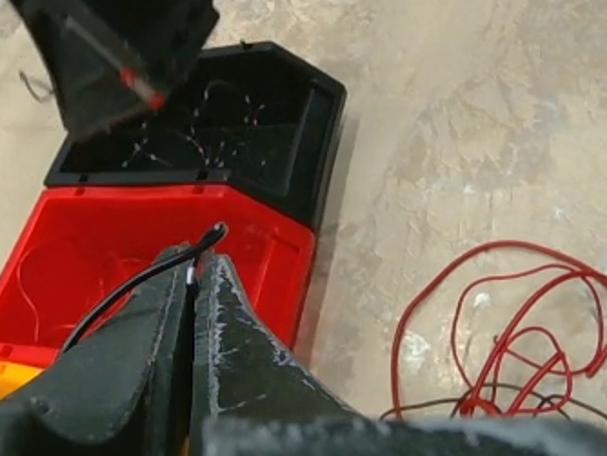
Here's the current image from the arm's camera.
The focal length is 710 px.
From where this photo was taken, how far away is the surface at (326,135)?
A. 47.3 cm
B. 69.8 cm
C. 103.2 cm
A.
How far away from the viewer does the surface at (49,144) sit?
A. 30.8 cm
B. 61.3 cm
B.
What distance is the surface at (149,137) from the camera at?
A. 99.9 cm
B. 52.7 cm
B.
Does the surface at (159,151) appear closer to the camera than the surface at (402,315) in this picture?
A. Yes
B. No
B.
What's the depth to the surface at (382,416)?
A. 13.6 cm
B. 23.3 cm
C. 39.8 cm
D. 68.1 cm
C.
Estimate the camera's range to the surface at (420,206).
A. 30.9 cm
B. 68.9 cm
C. 46.1 cm
D. 20.7 cm
C.
How far is it from the surface at (402,315) over to the surface at (326,135)?
A. 6.0 cm
B. 12.9 cm
B.
